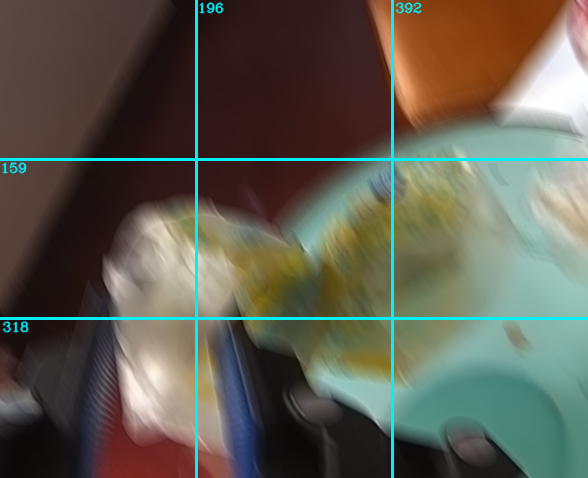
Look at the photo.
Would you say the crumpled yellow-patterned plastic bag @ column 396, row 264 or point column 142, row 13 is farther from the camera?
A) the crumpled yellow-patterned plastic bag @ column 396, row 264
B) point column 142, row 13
B) point column 142, row 13
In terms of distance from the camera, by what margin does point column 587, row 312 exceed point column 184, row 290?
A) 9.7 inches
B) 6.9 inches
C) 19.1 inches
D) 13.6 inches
B) 6.9 inches
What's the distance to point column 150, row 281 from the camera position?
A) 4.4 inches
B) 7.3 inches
A) 4.4 inches
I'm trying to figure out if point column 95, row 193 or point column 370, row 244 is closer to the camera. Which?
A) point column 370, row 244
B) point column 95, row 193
A) point column 370, row 244
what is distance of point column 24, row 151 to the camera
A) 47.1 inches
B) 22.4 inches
A) 47.1 inches
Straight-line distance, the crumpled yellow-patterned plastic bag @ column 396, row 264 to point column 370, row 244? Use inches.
0.4 inches
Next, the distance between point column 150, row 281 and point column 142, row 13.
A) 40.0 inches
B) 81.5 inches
B) 81.5 inches
